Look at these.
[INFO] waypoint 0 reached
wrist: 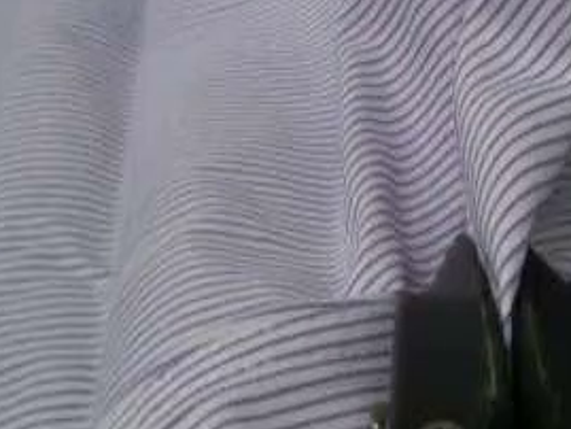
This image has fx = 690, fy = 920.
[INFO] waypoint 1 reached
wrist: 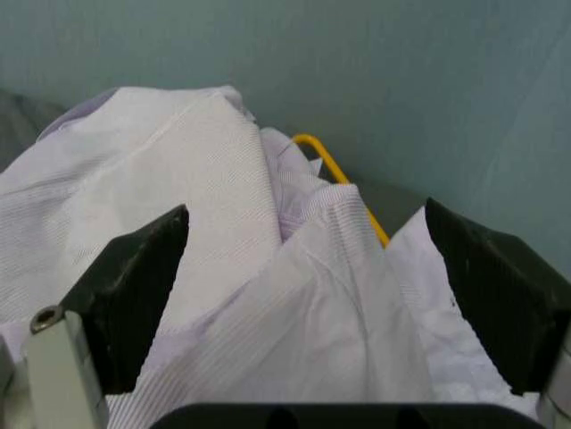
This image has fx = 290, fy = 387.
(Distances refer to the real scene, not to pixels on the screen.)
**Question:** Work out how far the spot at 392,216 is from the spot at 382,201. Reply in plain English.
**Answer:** Best guess: 2.2 cm.

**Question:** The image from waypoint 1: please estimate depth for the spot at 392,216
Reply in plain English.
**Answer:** I'd say 41.5 cm.

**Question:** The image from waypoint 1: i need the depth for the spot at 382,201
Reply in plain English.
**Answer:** I'd estimate 42.4 cm.

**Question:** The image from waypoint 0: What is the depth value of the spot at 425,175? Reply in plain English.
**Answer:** Its depth is about 14.1 cm.

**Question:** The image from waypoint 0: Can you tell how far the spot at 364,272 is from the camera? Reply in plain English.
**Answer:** About 13.5 cm.

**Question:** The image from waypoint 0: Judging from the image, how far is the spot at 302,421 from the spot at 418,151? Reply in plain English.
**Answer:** I'd say 4.9 cm.

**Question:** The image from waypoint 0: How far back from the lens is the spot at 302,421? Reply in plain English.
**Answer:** Around 12.3 cm.

